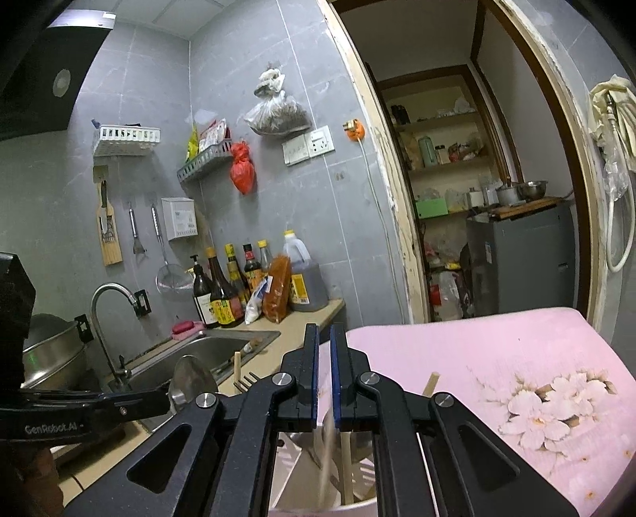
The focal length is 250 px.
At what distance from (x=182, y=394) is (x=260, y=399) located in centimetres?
12.0

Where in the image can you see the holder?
[350, 506]

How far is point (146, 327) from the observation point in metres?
0.663

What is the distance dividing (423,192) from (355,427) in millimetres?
2021

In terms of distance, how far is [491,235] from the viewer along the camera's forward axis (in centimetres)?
87.3

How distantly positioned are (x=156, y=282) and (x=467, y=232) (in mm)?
1608

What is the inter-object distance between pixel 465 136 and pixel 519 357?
1.971m

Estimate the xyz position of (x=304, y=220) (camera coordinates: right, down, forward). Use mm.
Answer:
(-50, -156, 782)

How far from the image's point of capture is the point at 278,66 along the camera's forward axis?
0.667 m

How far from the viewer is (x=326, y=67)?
1.999 feet

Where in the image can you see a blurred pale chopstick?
(326,457)

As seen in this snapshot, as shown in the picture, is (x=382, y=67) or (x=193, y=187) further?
(x=382, y=67)

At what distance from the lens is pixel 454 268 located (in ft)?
5.316

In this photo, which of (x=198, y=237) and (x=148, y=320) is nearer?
(x=148, y=320)

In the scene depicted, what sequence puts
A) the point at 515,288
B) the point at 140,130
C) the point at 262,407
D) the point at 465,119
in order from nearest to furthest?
the point at 262,407
the point at 140,130
the point at 515,288
the point at 465,119

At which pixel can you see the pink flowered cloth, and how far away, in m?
(516, 370), 0.246 m

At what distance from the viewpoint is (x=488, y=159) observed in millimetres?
1463

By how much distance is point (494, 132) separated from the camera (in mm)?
1275

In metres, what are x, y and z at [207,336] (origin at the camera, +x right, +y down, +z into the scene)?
(-0.367, 0.223, 0.722)

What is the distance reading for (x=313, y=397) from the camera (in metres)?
0.074
